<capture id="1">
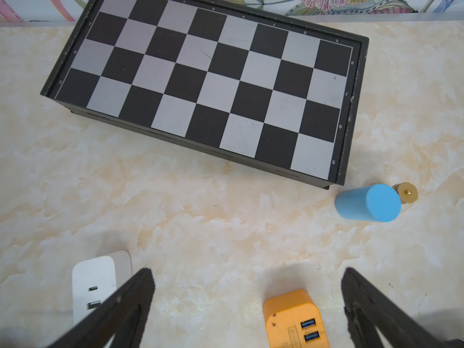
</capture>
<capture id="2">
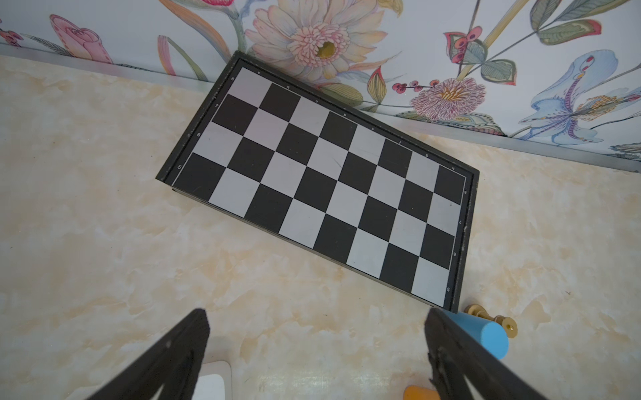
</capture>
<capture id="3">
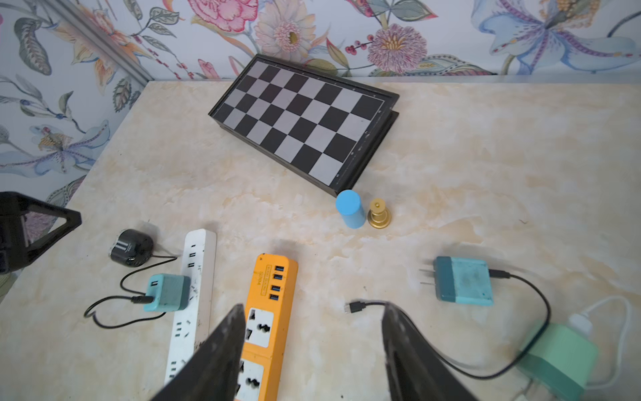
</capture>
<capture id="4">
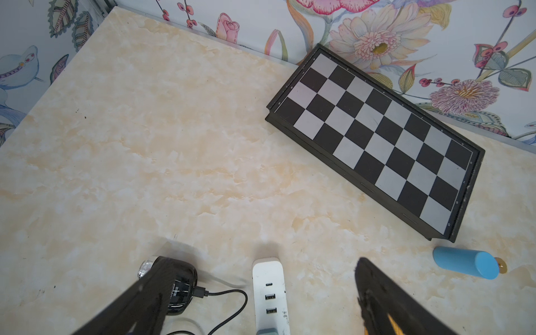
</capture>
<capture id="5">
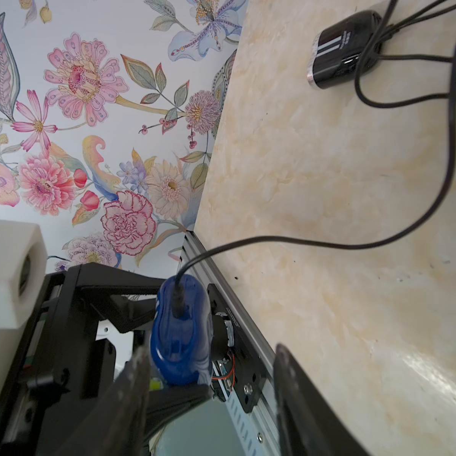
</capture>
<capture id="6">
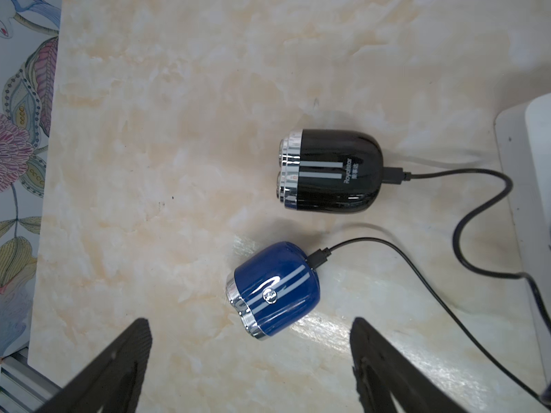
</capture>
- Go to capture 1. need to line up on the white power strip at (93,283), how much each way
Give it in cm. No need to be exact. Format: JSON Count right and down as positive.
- {"right_cm": -14, "down_cm": 8}
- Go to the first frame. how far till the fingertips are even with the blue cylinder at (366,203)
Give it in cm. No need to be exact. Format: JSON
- {"answer_cm": 7}
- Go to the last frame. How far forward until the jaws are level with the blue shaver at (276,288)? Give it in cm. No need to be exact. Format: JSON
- {"answer_cm": 6}
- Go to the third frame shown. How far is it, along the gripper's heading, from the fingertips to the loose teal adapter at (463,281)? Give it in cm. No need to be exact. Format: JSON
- {"answer_cm": 10}
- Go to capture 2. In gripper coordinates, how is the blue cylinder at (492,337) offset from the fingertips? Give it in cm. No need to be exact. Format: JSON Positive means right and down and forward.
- {"right_cm": 16, "down_cm": 11, "forward_cm": 7}
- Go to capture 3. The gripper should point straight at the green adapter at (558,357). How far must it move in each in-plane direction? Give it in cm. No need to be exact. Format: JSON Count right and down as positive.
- {"right_cm": 19, "down_cm": 9}
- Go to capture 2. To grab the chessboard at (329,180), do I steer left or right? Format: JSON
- {"answer": "right"}
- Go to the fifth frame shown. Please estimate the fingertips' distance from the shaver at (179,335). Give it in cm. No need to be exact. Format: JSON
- {"answer_cm": 4}
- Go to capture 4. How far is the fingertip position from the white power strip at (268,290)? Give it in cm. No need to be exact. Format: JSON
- {"answer_cm": 17}
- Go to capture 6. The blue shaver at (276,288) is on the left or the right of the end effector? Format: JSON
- {"answer": "right"}
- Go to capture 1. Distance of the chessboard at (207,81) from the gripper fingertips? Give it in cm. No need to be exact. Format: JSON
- {"answer_cm": 18}
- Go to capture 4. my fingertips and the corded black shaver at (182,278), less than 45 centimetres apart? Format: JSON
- {"answer": true}
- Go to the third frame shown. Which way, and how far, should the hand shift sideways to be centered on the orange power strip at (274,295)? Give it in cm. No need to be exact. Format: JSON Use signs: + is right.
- {"right_cm": -5}
